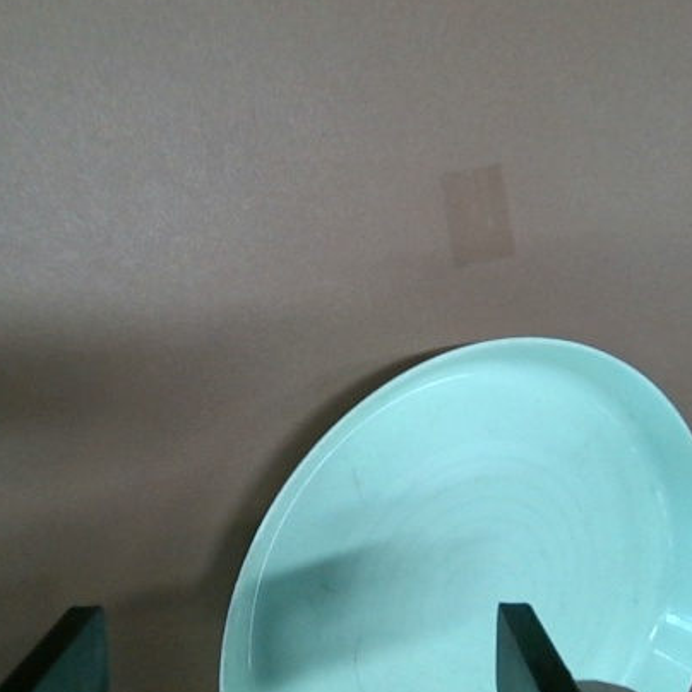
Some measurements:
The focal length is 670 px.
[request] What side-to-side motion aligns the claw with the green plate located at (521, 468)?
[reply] Right by 7.0 cm.
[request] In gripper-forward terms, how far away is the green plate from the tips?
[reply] Approximately 6.0 cm.
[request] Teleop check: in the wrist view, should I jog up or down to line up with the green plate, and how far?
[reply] Up by 2.4 cm.
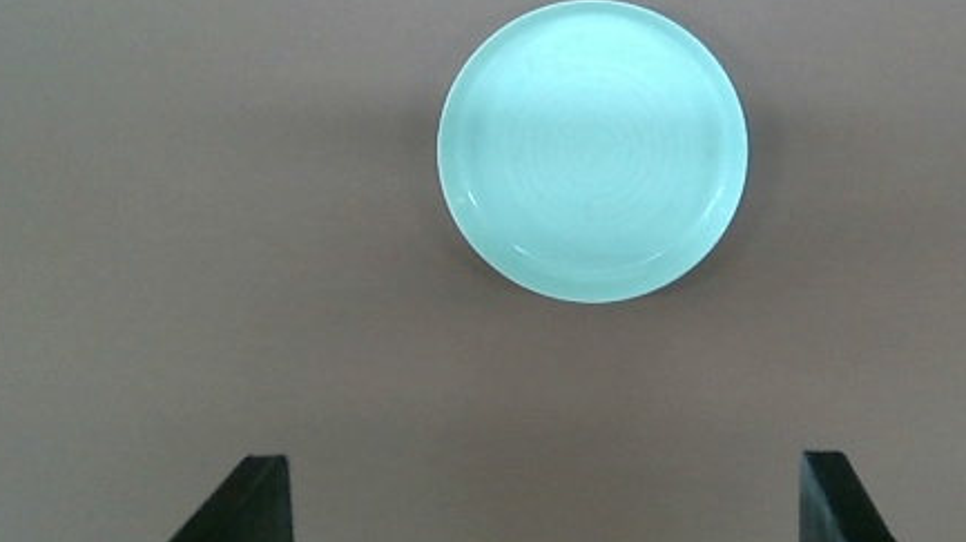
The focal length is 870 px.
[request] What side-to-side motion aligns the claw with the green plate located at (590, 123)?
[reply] Right by 0.3 cm.
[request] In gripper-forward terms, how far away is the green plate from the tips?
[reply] Approximately 36.5 cm.
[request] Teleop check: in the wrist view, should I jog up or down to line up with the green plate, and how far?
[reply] Up by 4.4 cm.
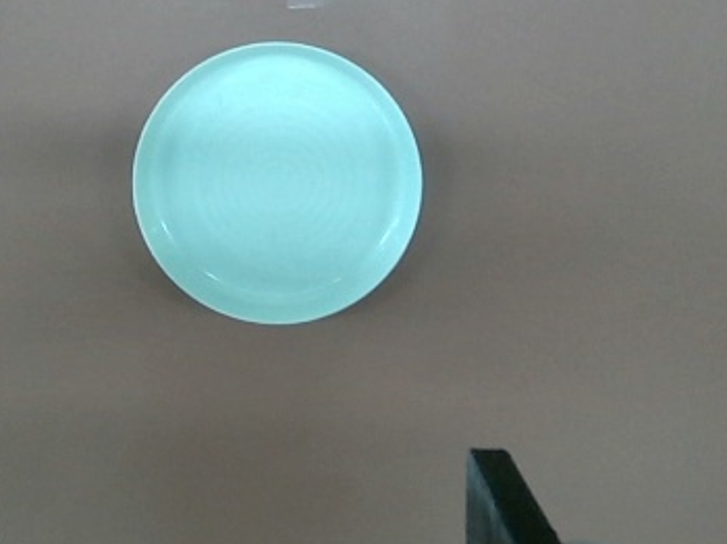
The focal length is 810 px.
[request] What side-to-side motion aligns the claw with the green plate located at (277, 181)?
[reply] Right by 0.7 cm.
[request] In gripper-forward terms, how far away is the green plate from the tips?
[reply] Approximately 36.6 cm.
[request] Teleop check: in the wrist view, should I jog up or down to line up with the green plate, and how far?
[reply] Up by 1.9 cm.
